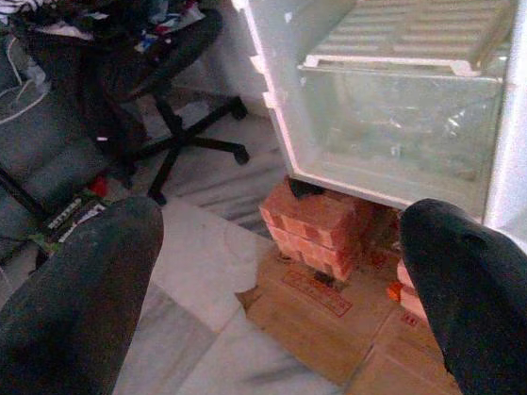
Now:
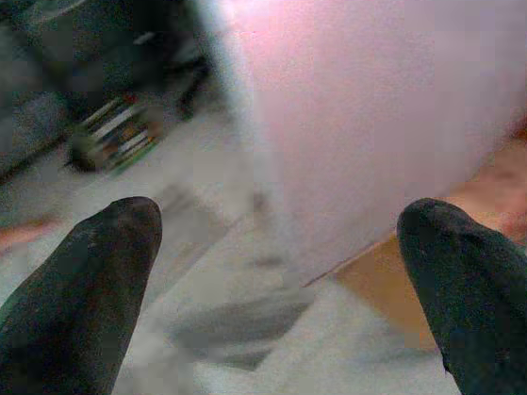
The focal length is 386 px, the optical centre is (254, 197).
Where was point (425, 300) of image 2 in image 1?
on the gripper
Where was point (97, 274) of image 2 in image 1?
on the gripper
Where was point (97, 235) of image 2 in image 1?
on the gripper
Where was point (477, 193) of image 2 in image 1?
hidden
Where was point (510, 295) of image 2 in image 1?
on the gripper
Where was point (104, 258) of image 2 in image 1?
on the gripper
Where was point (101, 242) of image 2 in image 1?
on the gripper
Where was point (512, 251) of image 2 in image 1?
on the gripper
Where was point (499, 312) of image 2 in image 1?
on the gripper
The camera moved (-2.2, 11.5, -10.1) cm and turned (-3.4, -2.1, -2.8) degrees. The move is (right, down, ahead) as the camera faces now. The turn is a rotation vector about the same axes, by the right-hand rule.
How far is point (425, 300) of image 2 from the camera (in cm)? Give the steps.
Same point in image 1: it moves with the camera, so can't triangulate
Estimated depth ≈ 8.9 cm
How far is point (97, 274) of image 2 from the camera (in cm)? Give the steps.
Same point in image 1: it moves with the camera, so can't triangulate
Estimated depth ≈ 6.7 cm
